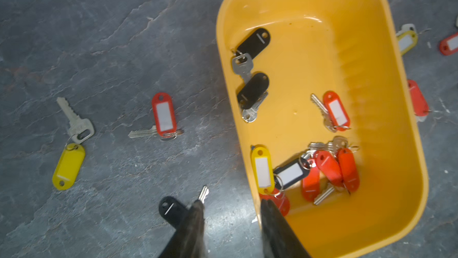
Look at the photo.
1. To shift the view from the black-tagged key seen at <255, 88> toward the silver key seen at <80, 124>, should the camera pan right or left?
left
2. For a viewer looking at a mirror reflection of this photo, which item sits on the left-hand side, the red-tagged key seen at <162, 106> or the silver key seen at <80, 124>?
the red-tagged key
3. Pick the item nearer the photo's left edge: the black-tagged key seen at <255, 88> or the red-tagged key seen at <162, 106>?
the red-tagged key
